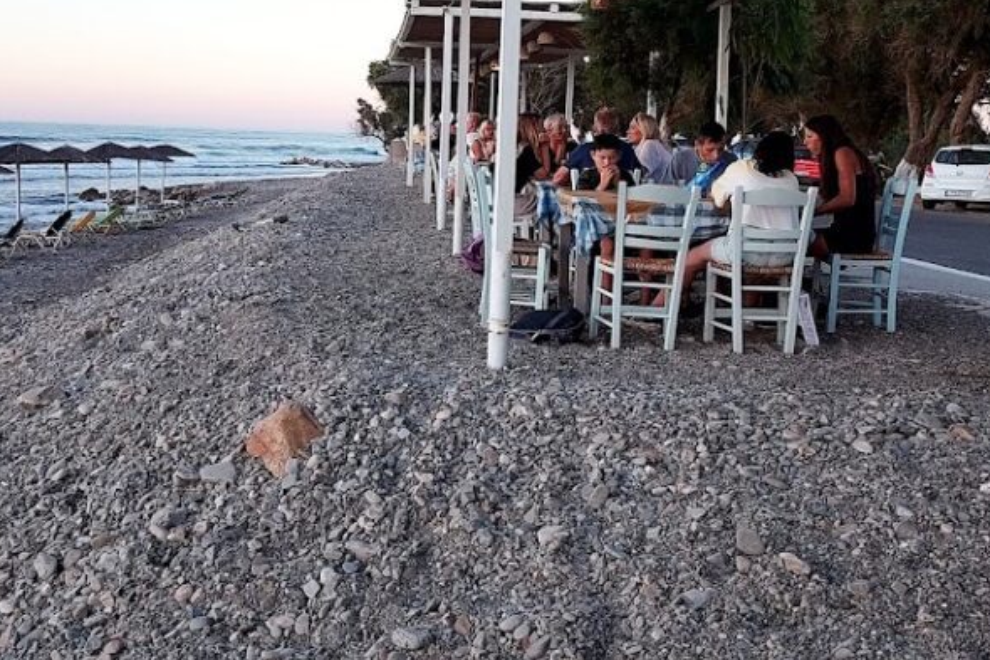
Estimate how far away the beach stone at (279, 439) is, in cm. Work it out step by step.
Edges: (308, 409), (257, 462)
Real span ≈ 26.9 cm
Span in the image = √((308 − 257)² + (462 − 409)²) = 74 px
Focal length ≈ 1130 px
Distance from the camera = focal length × real span / span in the image = 1130 × 26.9 / 74 = 410.8 cm
